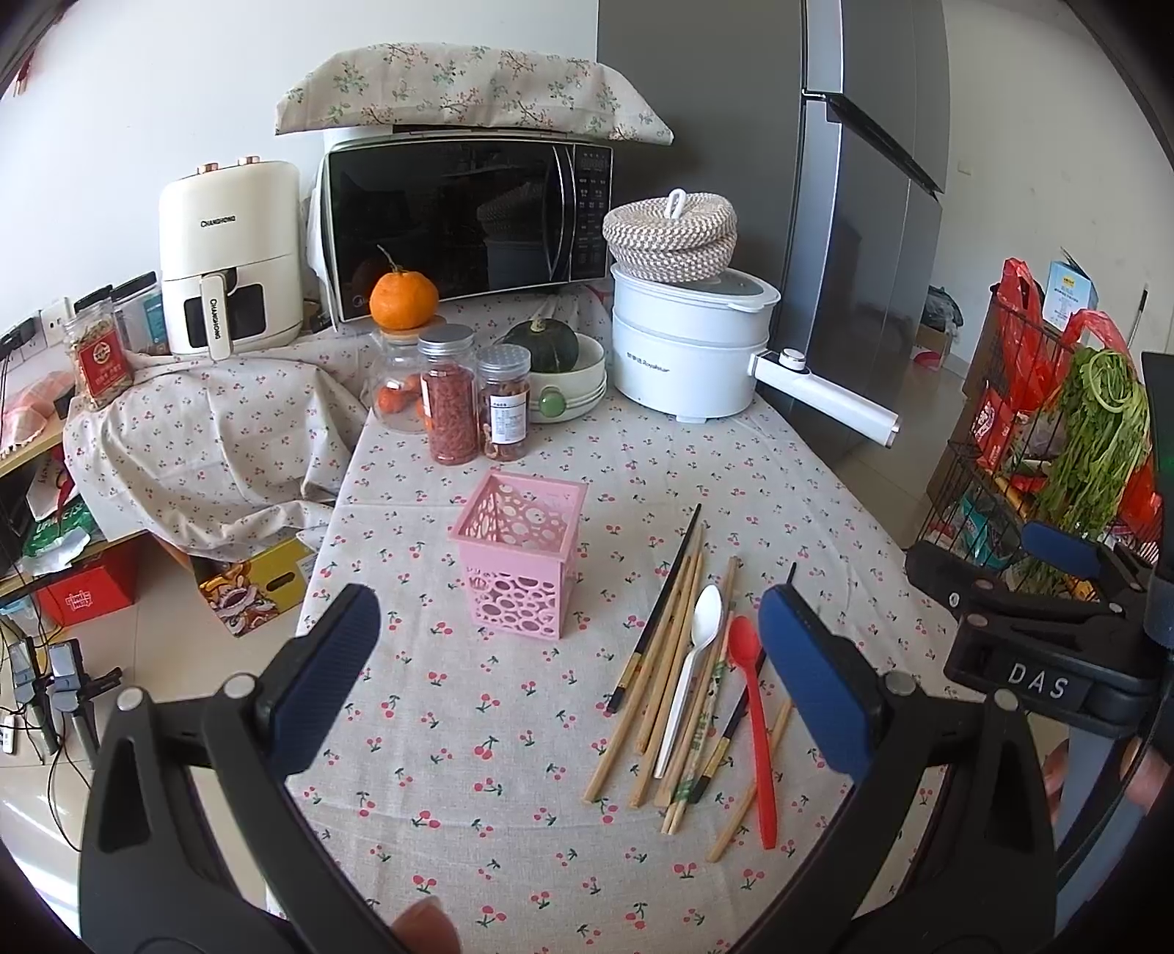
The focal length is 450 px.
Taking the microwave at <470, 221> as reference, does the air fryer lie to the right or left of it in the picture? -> left
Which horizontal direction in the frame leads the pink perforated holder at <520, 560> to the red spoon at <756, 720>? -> right
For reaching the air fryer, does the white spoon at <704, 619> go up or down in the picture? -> up
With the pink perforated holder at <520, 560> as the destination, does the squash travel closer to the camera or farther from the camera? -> closer
